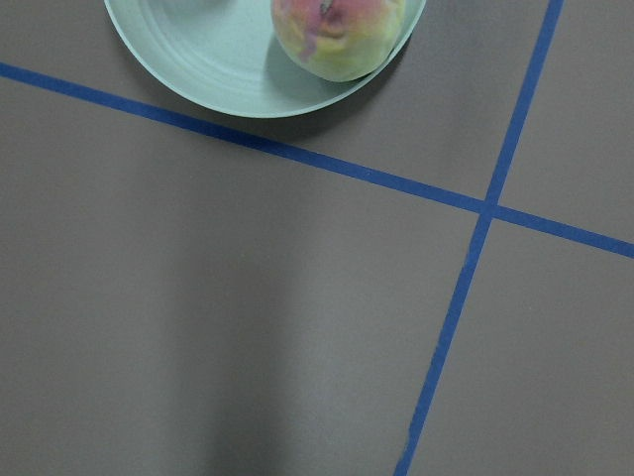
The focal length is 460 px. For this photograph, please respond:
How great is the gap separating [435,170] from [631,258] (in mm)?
162

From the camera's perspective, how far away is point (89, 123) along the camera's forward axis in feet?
1.12

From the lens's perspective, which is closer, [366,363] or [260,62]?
[260,62]

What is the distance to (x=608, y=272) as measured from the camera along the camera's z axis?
13.47 inches

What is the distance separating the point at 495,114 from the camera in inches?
13.18

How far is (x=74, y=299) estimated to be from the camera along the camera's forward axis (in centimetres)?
35.3

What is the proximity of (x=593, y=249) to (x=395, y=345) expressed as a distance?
0.540 feet

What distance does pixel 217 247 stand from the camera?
1.140ft

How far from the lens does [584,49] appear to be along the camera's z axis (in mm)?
330

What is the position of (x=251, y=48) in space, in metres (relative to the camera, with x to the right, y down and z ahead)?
(-0.048, -0.136, 0.330)

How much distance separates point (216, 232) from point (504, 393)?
253mm

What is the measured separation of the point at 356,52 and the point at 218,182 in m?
0.14

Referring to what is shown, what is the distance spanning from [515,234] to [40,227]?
0.36 m

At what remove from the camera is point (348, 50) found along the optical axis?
0.27 meters

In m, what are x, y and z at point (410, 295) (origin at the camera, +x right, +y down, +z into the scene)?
(0.071, 0.044, 0.347)

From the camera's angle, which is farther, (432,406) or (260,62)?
(432,406)

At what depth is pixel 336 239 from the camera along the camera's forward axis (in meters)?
0.34

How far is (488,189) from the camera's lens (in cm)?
33.9

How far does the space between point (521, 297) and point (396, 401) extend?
4.88 inches

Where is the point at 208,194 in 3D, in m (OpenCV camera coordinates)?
(-0.082, -0.031, 0.344)
